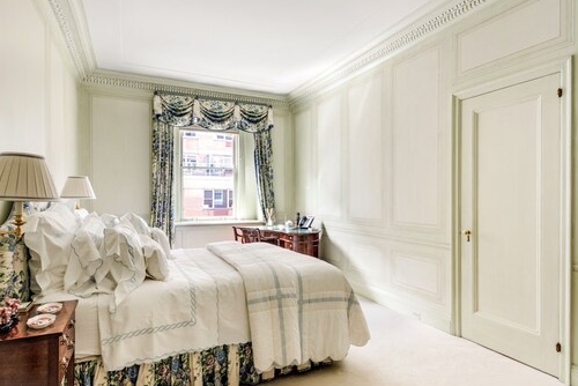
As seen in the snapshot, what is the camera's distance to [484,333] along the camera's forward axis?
290cm

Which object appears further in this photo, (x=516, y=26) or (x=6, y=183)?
(x=516, y=26)

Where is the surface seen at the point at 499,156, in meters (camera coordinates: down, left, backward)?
(-0.30, -1.73, -2.80)

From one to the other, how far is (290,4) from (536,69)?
2134 millimetres

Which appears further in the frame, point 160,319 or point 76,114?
point 76,114

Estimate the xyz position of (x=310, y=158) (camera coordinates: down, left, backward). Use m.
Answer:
(-0.55, -0.35, -5.64)

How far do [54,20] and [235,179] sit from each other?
3293 mm

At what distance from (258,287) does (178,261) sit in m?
0.96

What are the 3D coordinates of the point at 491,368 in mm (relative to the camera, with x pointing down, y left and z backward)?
(1303, -1512, -2539)

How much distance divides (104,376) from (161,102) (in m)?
4.14

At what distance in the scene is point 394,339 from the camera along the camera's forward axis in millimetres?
3066

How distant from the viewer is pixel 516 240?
105 inches

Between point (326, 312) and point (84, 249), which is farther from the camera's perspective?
point (326, 312)

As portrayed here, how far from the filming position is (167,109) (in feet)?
17.3

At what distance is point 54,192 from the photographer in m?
1.66

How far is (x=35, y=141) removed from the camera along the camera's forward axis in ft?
8.81

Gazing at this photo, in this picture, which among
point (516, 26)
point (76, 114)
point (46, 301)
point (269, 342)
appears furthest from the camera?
point (76, 114)

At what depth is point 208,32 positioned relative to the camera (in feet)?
12.7

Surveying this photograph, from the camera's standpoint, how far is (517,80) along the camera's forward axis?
8.66 ft

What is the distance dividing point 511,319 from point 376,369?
116cm

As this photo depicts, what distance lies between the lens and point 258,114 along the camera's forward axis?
587 cm

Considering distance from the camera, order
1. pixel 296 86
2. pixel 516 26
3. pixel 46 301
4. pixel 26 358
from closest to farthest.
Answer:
pixel 26 358 → pixel 46 301 → pixel 516 26 → pixel 296 86

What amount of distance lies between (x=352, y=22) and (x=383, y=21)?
0.31m
